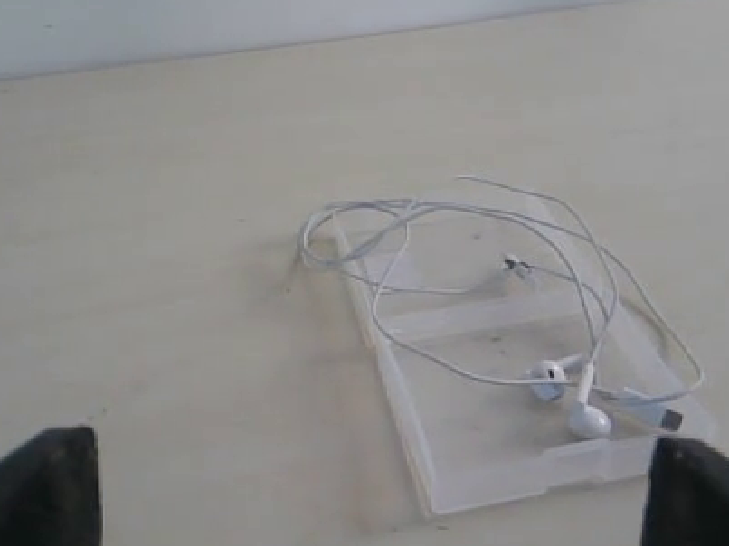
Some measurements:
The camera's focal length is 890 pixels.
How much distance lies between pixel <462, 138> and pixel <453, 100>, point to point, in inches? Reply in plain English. The vector from pixel <462, 138> to pixel <453, 100> has a length of 2.0 inches.
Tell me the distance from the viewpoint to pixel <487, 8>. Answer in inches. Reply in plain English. The depth of pixel <487, 8> is 27.0 inches.
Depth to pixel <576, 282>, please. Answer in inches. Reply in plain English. The camera is separated from pixel <576, 282> by 16.4 inches.
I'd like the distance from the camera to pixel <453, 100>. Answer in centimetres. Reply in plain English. Pixel <453, 100> appears at a camera distance of 58.2 centimetres.
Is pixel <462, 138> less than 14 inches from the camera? No
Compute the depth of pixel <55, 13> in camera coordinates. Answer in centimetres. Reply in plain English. The distance between the lens and pixel <55, 13> is 59.8 centimetres.
